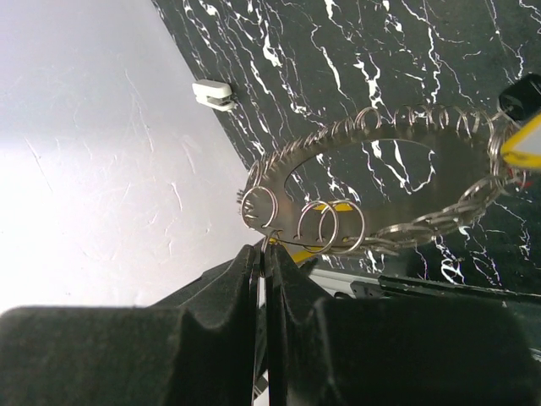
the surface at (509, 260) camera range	0.319 m.
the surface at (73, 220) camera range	0.588 m.
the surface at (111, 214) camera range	0.615 m.
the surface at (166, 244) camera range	0.658 m.
